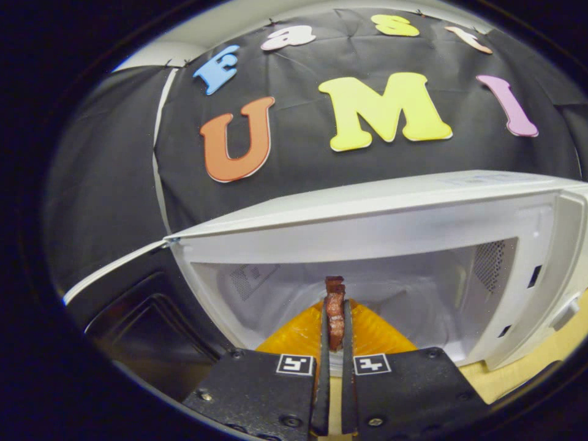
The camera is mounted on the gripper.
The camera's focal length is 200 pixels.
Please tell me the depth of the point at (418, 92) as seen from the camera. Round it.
38 cm
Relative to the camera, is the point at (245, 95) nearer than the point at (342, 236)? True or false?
false
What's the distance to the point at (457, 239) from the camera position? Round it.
8 cm
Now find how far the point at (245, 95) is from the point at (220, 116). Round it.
12 cm
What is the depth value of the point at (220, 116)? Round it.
60 cm
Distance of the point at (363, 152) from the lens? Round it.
48 cm
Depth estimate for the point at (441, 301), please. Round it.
21 cm
